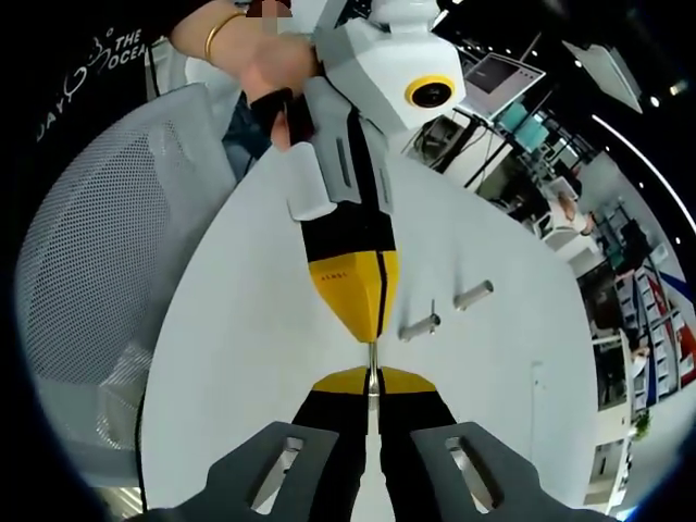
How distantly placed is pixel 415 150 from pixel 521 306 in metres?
2.302

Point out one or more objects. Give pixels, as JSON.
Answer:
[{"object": "cotter pin", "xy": [372, 358]}, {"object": "chair", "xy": [99, 326]}]

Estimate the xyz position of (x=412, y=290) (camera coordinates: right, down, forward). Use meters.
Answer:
(0.068, 0.034, 0.306)

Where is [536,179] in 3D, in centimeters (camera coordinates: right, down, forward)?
(258.6, -127.6, 252.8)

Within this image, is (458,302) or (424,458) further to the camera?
(458,302)

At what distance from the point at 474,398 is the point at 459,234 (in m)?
0.297

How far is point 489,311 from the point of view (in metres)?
0.348

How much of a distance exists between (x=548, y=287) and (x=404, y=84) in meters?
0.676

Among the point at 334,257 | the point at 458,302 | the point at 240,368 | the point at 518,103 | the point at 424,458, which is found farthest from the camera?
the point at 518,103

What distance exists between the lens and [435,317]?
21.9 cm

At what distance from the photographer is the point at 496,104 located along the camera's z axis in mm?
423

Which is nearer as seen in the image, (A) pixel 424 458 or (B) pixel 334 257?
(A) pixel 424 458

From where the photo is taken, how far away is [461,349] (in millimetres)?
288

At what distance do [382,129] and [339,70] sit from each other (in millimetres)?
63

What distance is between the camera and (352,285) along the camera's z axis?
94mm

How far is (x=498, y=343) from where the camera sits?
32.0 centimetres

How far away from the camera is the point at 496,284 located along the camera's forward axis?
1.286 ft

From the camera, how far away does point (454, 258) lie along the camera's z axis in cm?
37.5
